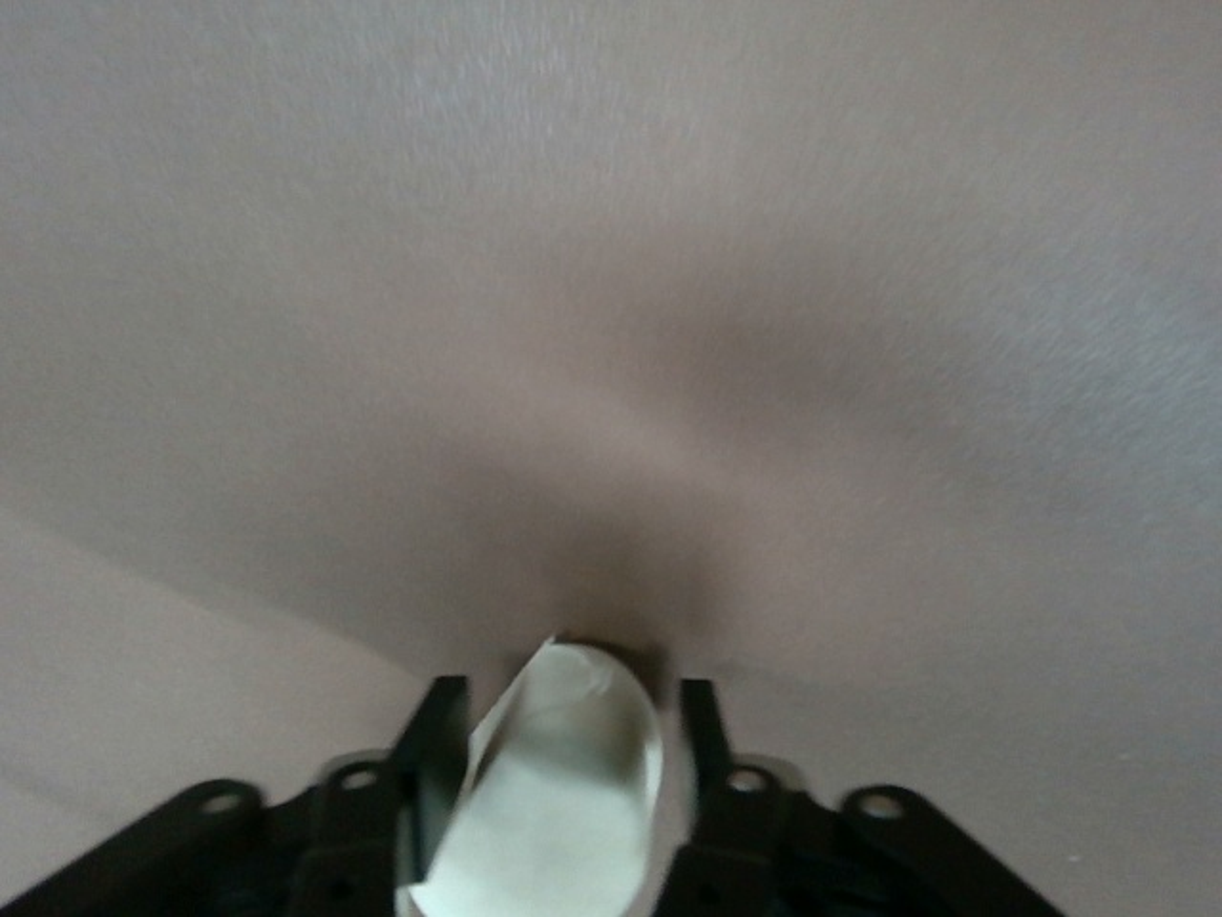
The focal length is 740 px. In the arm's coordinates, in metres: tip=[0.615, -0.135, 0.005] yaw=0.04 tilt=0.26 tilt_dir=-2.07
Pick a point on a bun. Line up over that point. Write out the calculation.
Bun: at (564, 784)
Where the gripper would land: (570, 746)
Error right in the image ≈ 0.005 m
Error up in the image ≈ 0.014 m (as if seen from straight overhead; perspective puts the point's pixel below the landing spot)
Image right, in the arm's axes = (cos(yaw), sin(yaw)) = (cos(0.04), sin(0.04)) = (0.999, 0.040)
Image up, in the arm's axes = (-sin(yaw), cos(yaw)) = (-0.040, 0.999)
Move = error right * image right + error up * image up = 0.005 * (0.999, 0.040) + 0.014 * (-0.040, 0.999) = (0.004, 0.014) m
New position = tip + move = (0.615, -0.135) + (0.004, 0.014) = (0.619, -0.121) m
Distance to move = sqrt(0.004^2 + 0.014^2) = 0.015 m
Lined up before the move (within 0.02 m)? 0.015 < 0.02, so yes
